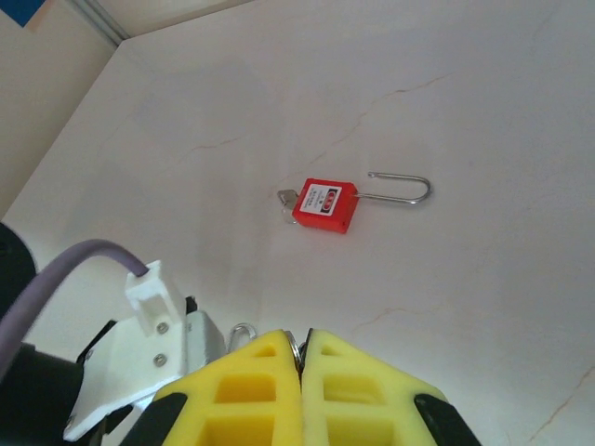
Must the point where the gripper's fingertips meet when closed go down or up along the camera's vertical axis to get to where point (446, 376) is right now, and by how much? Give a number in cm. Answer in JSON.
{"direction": "down", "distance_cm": 6.0}

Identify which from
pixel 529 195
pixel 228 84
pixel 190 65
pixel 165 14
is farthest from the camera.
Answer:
pixel 165 14

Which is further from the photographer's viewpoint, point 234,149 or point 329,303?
point 234,149

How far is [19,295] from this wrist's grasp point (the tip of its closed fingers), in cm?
10.5

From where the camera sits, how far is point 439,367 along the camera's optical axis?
8.84 inches

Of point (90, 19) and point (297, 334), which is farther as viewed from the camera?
point (90, 19)

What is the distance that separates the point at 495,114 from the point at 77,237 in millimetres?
505

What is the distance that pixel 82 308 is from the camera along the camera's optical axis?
1.354ft

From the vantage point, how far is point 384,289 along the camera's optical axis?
0.264 metres

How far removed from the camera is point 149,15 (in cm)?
72.3

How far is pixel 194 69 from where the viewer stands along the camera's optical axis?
1.844ft

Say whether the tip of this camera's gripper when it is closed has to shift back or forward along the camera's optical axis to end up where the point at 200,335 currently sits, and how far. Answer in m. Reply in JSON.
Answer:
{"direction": "forward", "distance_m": 0.081}

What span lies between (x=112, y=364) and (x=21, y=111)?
2.339 feet

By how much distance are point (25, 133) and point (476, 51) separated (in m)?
0.763

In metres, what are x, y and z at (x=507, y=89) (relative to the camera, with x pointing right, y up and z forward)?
(0.172, 0.109, 0.295)

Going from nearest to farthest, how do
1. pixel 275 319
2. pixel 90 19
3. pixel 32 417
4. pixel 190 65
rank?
pixel 32 417
pixel 275 319
pixel 190 65
pixel 90 19

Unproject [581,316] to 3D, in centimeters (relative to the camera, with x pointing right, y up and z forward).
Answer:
(16.2, -5.3, 20.5)

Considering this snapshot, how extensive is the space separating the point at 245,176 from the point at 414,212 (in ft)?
0.610

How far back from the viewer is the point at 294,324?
283 millimetres

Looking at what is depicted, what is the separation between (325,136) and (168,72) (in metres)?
0.371

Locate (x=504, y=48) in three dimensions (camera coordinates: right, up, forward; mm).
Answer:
(182, 152, 315)

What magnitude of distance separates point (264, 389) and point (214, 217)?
0.323m

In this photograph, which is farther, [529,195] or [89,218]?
[89,218]

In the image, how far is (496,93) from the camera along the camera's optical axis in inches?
11.72

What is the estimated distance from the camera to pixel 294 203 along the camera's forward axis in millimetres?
333

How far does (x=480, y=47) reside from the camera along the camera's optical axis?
1.077 ft

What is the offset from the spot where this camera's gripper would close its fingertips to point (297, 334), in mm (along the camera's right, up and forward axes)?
(0, -51, 184)
